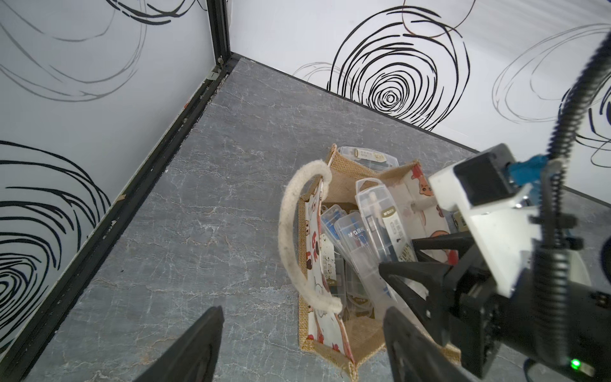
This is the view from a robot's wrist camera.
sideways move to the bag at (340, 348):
Right 33 millimeters.
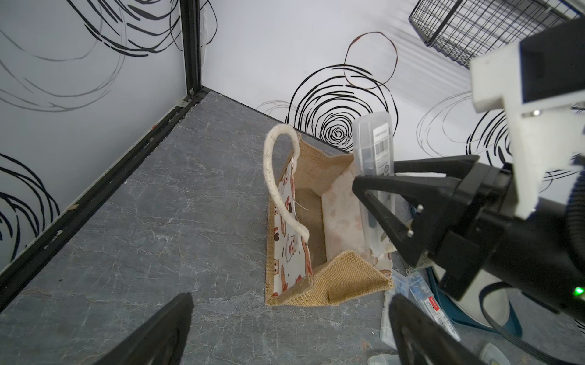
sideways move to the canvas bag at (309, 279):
Right 21 millimeters.
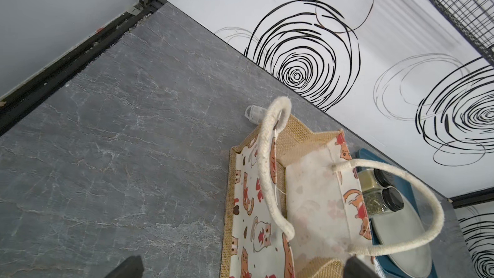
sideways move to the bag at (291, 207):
Right 89 millimeters.
